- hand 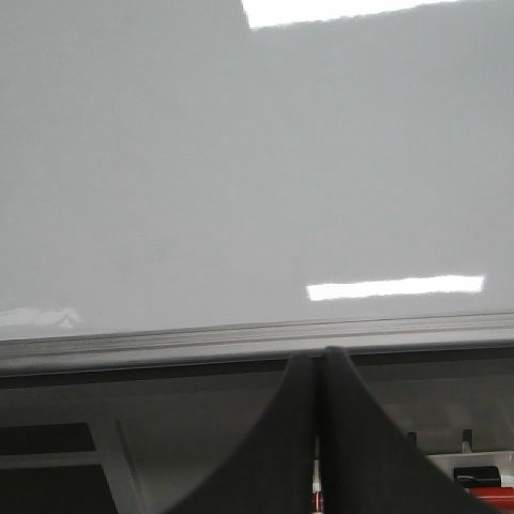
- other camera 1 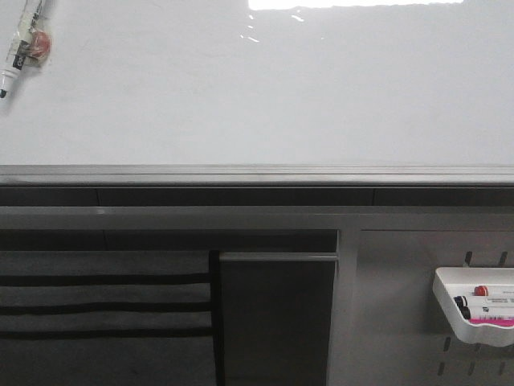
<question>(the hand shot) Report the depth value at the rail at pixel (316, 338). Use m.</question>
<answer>0.306 m</answer>
